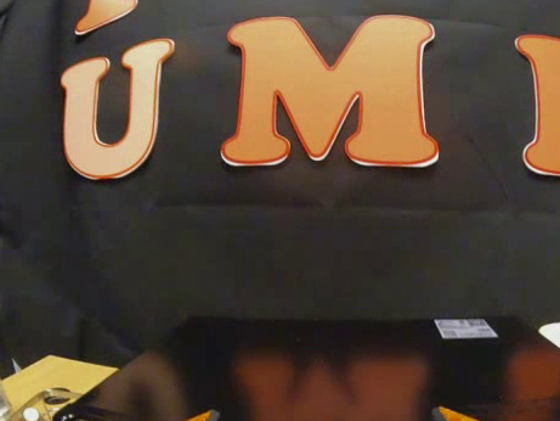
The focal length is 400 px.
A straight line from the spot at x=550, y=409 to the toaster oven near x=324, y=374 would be 13 centimeters long.
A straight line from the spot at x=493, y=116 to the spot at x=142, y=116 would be 58 centimeters long.
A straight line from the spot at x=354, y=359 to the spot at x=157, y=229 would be 49 centimeters long.
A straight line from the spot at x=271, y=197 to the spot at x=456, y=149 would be 29 centimeters long.
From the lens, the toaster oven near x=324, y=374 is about 21 centimeters away.
